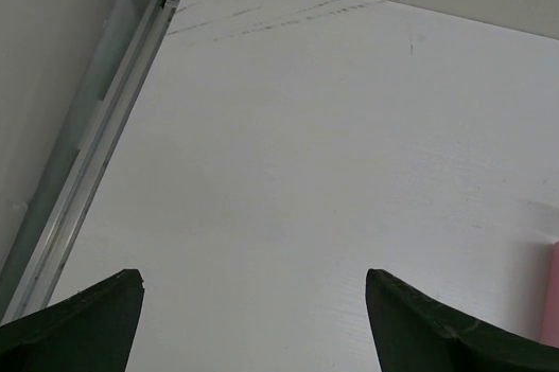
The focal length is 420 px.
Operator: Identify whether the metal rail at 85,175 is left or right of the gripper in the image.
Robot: Left
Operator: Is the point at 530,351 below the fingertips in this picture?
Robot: Yes
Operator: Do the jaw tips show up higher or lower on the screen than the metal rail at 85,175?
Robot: Lower
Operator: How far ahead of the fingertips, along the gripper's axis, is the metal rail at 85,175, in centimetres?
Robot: 26.4 cm
